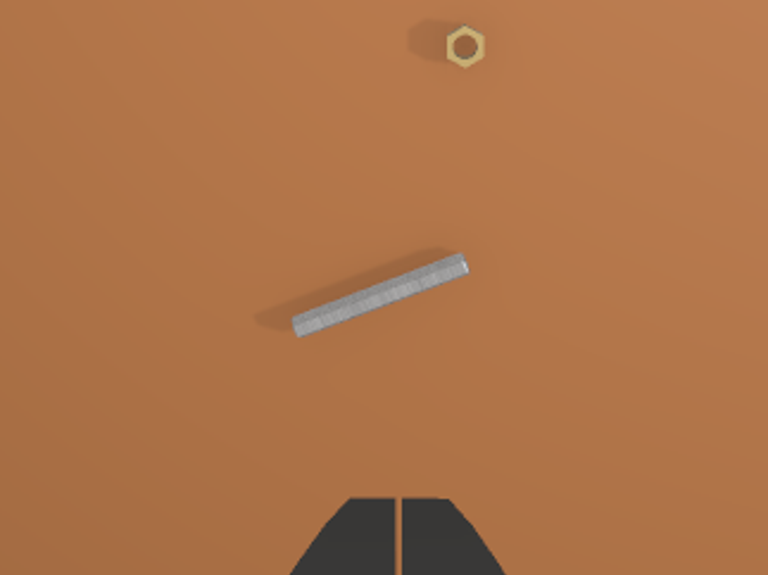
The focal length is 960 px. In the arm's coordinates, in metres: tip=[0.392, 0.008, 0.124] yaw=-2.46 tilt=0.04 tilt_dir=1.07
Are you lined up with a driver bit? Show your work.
Driver bit: at (381, 295)
Spot straight below the gripper: (416, 254)
Gap right in the picture: about -0.009 m
Gap up in the picture: about -0.011 m
Picture right, in the arm's axes = (cos(yaw), sin(yaw)) = (cos(-2.46), sin(-2.46)) = (-0.777, -0.630)
Picture up, in the arm's axes = (-sin(yaw), cos(yaw)) = (0.630, -0.777)
Move = gap right * picture right + gap up * picture up = -0.009 * (-0.777, -0.630) + (-0.011) * (0.630, -0.777) = (0.000, 0.014) m
Target = tip + move = (0.392, 0.008) + (0.000, 0.014) = (0.392, 0.022) m
Length of the move = sqrt(0.000^2 + 0.014^2) = 0.014 m
Lined up (within 0.02 m)? 0.014 < 0.02, so yes
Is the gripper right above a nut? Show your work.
Nut: at (464, 32)
Spot straight below the gripper: (416, 254)
Gap right in the picture: about 0.012 m
Gap up in the picture: about 0.064 m
Picture right, in the arm's axes = (cos(yaw), sin(yaw)) = (cos(-2.46), sin(-2.46)) = (-0.777, -0.630)
Picture up, in the arm's axes = (-sin(yaw), cos(yaw)) = (0.630, -0.777)
Move = gap right * picture right + gap up * picture up = 0.012 * (-0.777, -0.630) + 0.064 * (0.630, -0.777) = (0.031, -0.057) m
Target = tip + move = (0.392, 0.008) + (0.031, -0.057) = (0.423, -0.049) m
Length of the move = sqrt(0.031^2 + (-0.057)^2) = 0.065 m
Lined up (within 0.02 m)? 0.065 >= 0.02, so no
